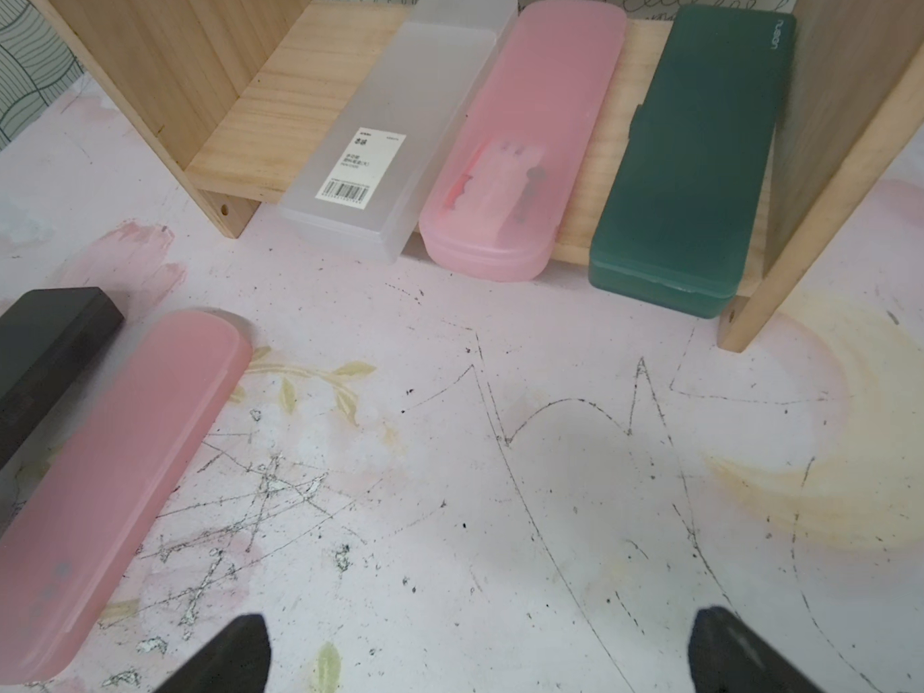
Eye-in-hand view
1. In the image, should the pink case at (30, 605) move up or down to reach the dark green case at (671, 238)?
Up
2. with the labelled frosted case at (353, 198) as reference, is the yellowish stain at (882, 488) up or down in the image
Down
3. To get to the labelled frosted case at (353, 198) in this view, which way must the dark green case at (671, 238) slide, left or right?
Left
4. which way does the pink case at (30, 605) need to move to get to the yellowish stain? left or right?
Right
